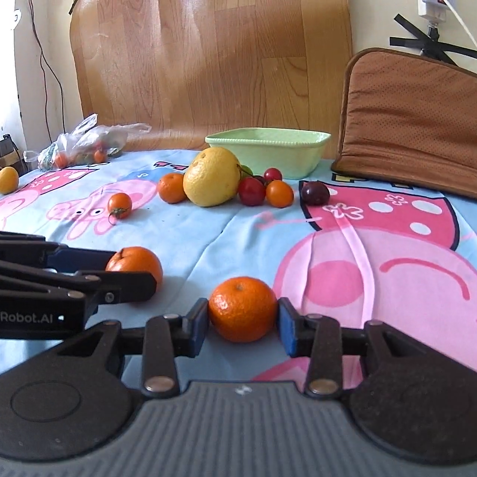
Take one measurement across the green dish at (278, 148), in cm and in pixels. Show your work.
Real size ≈ 16.4 cm
Edge pixels: (207, 145), (321, 157)
Size in the image = √((321 − 207)² + (157 − 145)²) = 115 px
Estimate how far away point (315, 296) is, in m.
0.175
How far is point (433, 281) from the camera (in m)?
0.172
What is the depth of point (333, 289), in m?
0.179
